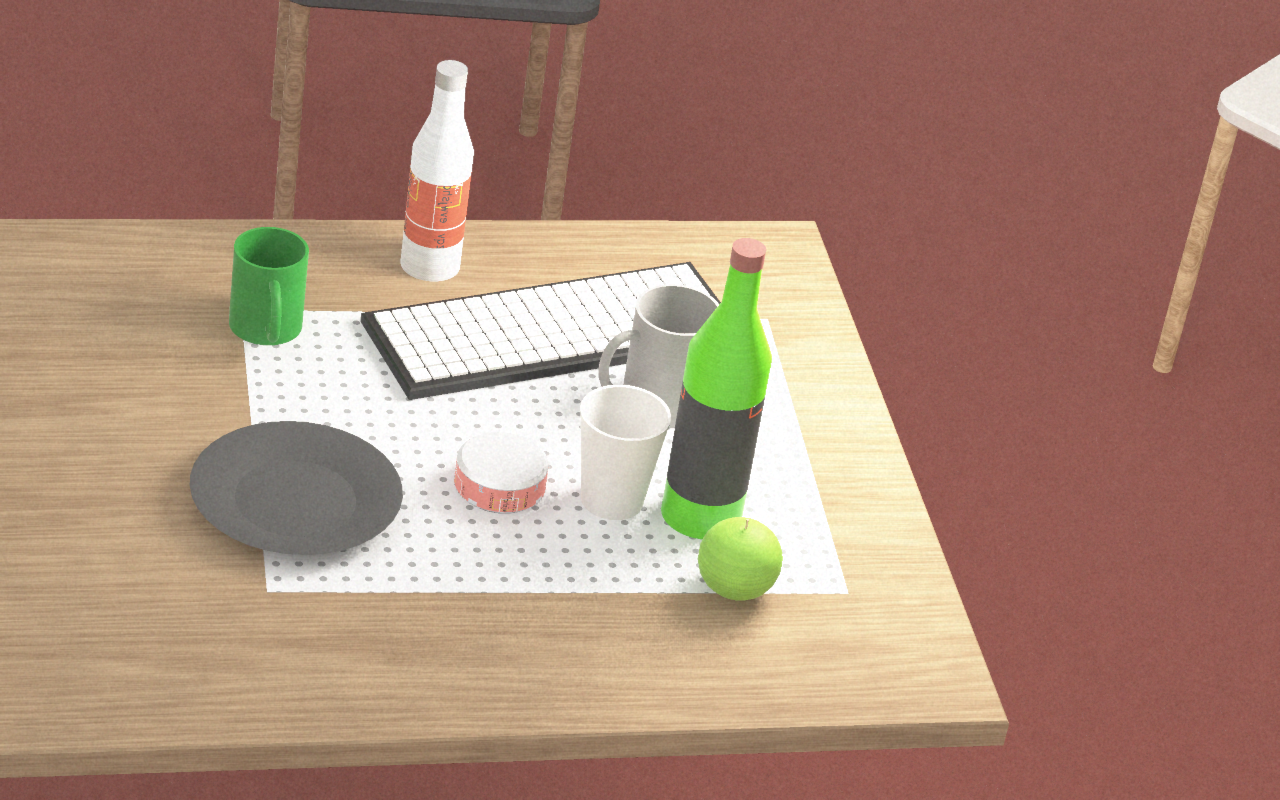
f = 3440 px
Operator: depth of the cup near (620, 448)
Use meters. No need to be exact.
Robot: 3.1
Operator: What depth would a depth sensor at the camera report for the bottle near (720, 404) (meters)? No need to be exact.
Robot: 3.1
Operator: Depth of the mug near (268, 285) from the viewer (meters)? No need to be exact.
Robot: 3.3
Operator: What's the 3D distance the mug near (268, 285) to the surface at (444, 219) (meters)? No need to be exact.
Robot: 0.2
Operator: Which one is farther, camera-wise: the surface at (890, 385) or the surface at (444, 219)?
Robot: surface at (890, 385)
